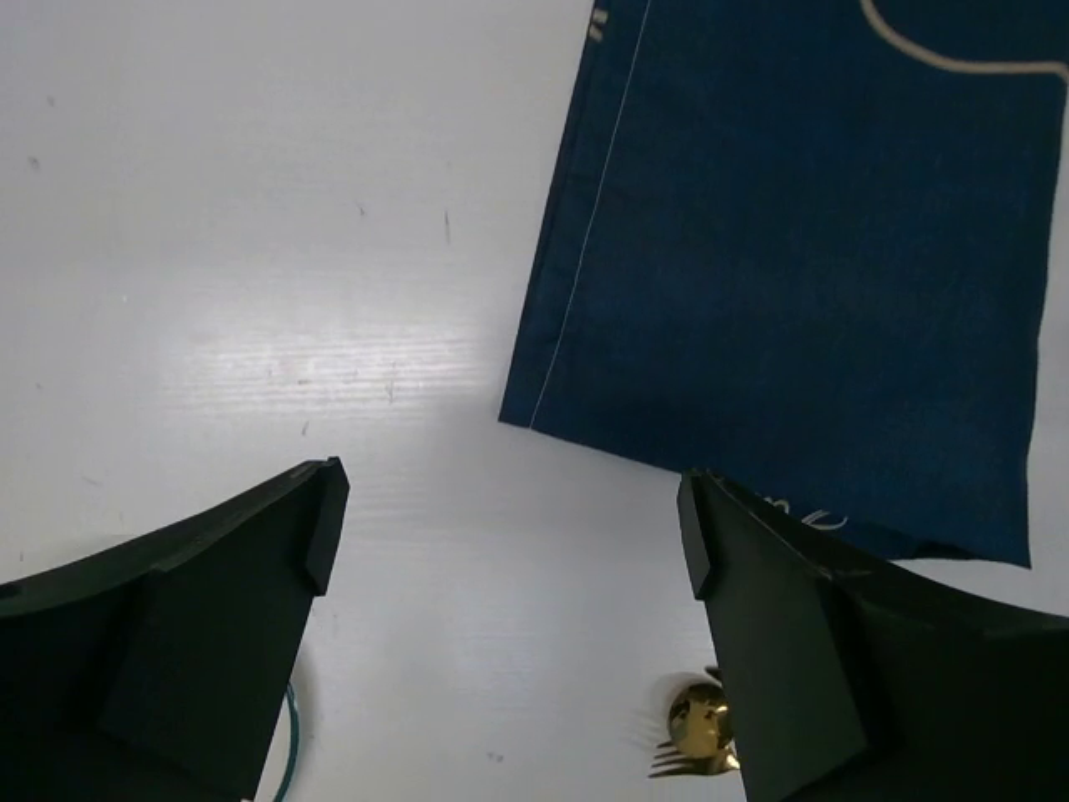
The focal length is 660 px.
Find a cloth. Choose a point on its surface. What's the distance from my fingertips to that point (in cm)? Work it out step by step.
Where the fingertips would meet: at (507, 480), depth ≈ 14.9 cm
Cloth: at (789, 279), depth ≈ 35.7 cm
Forward = object depth - fingertip depth = 35.7 - 14.9 = 20.8 cm
Right of the fingertips ≈ 14.5 cm
Down from the fingertips ≈ -8.6 cm
Straight-line distance = √(forward² + right² + down²) = √(20.8² + 14.5² + (-8.6)²) = 26.8 cm
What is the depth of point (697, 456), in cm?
36.1
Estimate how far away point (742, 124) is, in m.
0.350
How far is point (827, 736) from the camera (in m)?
0.079
